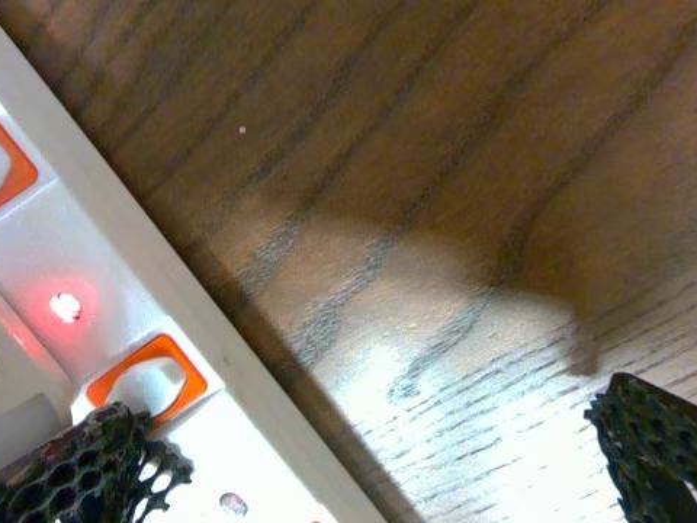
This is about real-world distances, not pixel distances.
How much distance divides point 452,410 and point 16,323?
0.308 ft

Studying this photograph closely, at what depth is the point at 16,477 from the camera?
2.56 inches

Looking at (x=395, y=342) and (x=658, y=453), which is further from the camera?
(x=395, y=342)

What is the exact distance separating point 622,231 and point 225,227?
8.5cm

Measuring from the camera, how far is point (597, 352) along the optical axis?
10.3 cm

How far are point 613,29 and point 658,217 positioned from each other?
0.121ft

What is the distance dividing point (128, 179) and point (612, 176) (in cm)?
10.5

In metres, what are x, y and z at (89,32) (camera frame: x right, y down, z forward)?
(-0.057, -0.050, 0.101)

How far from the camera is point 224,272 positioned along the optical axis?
0.369ft

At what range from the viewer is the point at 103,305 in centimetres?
9.5

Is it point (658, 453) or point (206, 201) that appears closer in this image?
point (658, 453)

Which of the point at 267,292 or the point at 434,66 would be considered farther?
the point at 267,292

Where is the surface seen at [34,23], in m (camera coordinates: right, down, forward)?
(-0.070, -0.053, 0.103)

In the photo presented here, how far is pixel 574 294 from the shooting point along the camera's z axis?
0.329 feet

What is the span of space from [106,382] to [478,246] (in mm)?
83

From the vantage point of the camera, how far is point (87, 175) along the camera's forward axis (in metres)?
0.100

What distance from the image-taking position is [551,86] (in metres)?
0.090

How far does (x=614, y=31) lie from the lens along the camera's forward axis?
0.085 meters

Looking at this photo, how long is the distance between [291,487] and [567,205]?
3.31 inches

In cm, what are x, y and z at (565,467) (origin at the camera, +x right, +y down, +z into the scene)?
(5.2, 4.9, 11.2)

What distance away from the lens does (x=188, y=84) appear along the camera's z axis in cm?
10.1
